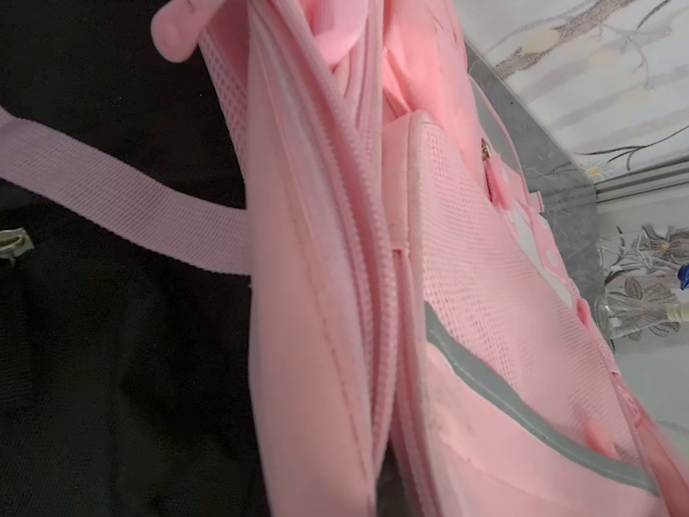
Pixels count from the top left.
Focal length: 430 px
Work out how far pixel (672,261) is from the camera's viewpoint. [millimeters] about 719 millimeters
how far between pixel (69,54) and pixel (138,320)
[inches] about 4.6 inches
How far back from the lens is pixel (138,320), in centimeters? about 17.1 centimeters
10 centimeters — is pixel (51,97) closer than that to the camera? no
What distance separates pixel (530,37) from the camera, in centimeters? about 52.6 centimeters
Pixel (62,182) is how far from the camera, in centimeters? about 16.9 centimeters
